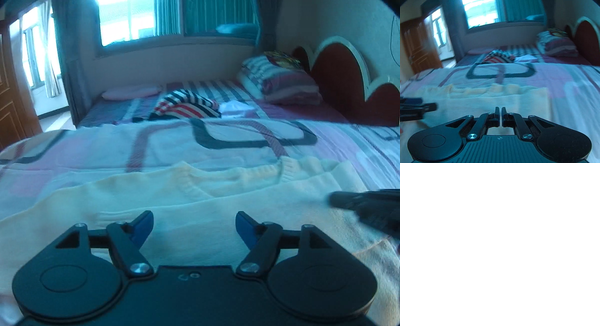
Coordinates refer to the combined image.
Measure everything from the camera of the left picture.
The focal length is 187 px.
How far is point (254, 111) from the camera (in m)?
0.982
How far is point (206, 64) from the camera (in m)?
1.571
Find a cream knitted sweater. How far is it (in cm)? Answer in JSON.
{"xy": [200, 190], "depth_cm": 22.1}
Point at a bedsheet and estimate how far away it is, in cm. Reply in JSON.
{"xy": [225, 140], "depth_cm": 31.1}
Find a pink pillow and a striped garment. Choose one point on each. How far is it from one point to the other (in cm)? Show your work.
Pink pillow: pixel (130, 93), depth ≈ 138.4 cm
Striped garment: pixel (187, 105), depth ≈ 76.5 cm
Difference in the image plane ≈ 62.2 cm
Depth difference = 138.4 − 76.5 = 61.9 cm
Distance = √(difference in the image plane² + depth difference²) = √(62.2² + 61.9²) = 87.8 cm
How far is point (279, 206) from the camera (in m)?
0.197
